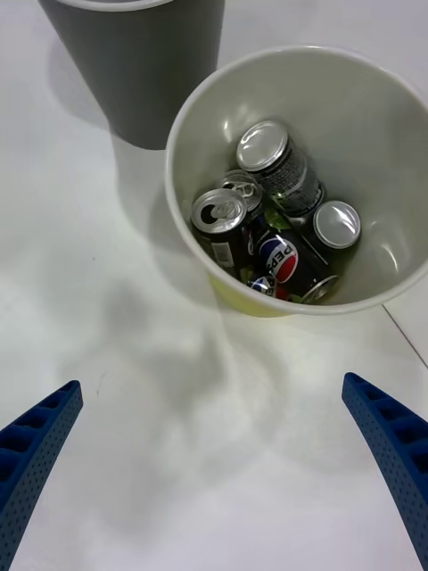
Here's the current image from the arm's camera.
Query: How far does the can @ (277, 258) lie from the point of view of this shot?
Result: 34.9 centimeters
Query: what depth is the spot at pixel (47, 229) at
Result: 47.2 centimeters
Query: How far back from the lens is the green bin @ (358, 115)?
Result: 29.6 centimeters
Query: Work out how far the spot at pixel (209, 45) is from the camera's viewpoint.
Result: 35.7 centimeters
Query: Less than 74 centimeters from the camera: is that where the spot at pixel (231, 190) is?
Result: yep
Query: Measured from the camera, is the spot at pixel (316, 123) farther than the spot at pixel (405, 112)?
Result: yep
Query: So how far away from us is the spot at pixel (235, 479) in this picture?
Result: 40.9 centimeters
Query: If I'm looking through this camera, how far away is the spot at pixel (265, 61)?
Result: 27.0 centimeters
